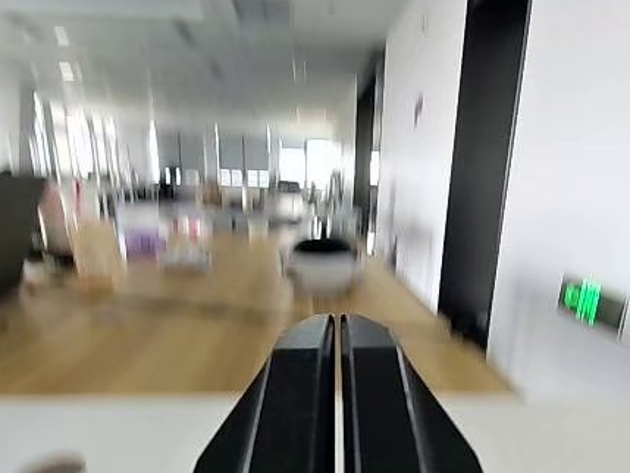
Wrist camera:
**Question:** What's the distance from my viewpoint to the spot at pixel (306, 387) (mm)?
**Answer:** 69 millimetres

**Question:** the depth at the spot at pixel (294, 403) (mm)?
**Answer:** 66 millimetres

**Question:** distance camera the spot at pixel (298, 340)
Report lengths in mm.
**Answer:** 82 millimetres

